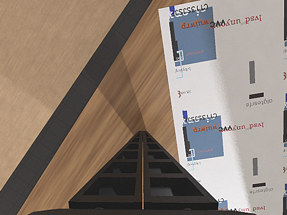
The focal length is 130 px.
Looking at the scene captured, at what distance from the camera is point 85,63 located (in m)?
0.846

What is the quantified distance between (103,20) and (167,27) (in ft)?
2.769

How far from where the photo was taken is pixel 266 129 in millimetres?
169

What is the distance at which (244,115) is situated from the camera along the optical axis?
16.5 centimetres

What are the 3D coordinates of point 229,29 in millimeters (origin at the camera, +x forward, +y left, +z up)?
(147, -97, 88)

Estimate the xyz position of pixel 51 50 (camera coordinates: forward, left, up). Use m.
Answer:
(0.831, 0.604, 0.372)

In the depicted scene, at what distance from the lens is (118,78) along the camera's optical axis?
0.515ft

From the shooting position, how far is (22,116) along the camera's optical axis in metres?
0.910

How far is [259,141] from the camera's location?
172 mm

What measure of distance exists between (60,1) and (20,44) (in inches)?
15.08

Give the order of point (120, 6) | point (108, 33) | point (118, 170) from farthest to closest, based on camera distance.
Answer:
point (120, 6), point (108, 33), point (118, 170)

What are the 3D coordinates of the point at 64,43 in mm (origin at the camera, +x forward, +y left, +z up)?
(823, 518, 415)

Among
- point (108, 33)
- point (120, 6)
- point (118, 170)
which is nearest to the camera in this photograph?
point (118, 170)

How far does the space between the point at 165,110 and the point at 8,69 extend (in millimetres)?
1193

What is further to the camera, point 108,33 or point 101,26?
point 101,26

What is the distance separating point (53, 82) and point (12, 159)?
689mm

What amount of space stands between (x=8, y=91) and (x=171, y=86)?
121.8cm

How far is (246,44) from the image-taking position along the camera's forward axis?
5.92 inches

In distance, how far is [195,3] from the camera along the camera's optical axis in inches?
5.61

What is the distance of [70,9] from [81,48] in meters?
0.238

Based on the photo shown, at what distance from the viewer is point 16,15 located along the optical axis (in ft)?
2.601

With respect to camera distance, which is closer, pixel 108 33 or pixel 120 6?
pixel 108 33
